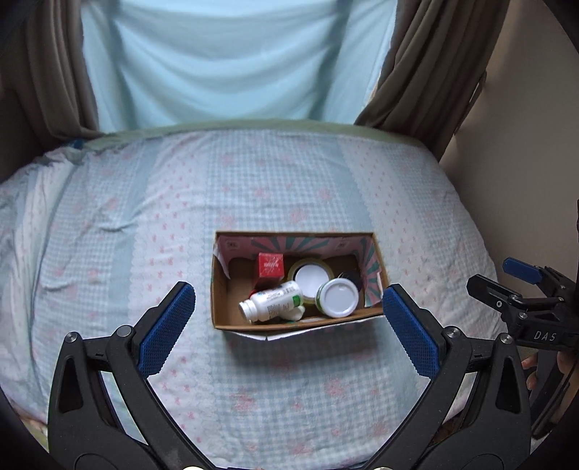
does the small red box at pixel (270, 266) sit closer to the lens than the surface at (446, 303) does yes
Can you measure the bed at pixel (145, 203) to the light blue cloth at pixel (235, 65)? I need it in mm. 638 mm
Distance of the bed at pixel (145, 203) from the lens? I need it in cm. 49.5 cm
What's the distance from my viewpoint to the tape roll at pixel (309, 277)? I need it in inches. 16.8 in
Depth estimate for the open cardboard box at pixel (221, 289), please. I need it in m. 0.374 m
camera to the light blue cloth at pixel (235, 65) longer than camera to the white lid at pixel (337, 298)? yes
